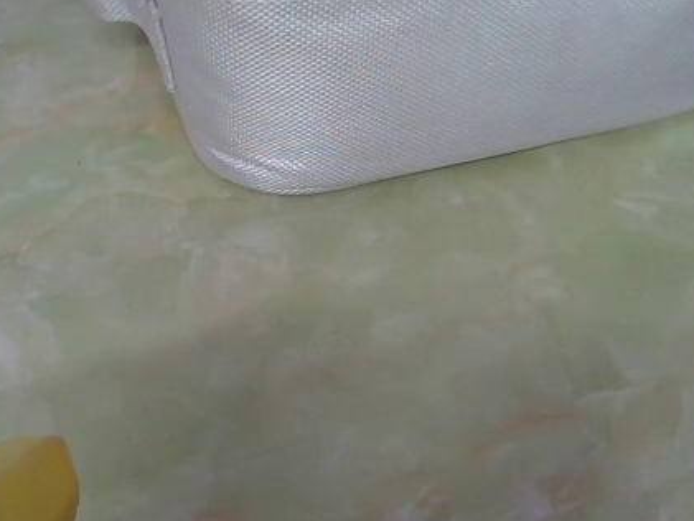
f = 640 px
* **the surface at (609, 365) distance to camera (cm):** 18
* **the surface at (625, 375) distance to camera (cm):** 17
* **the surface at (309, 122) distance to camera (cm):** 19
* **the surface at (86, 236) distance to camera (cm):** 21
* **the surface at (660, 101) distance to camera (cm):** 23
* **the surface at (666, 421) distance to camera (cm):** 17
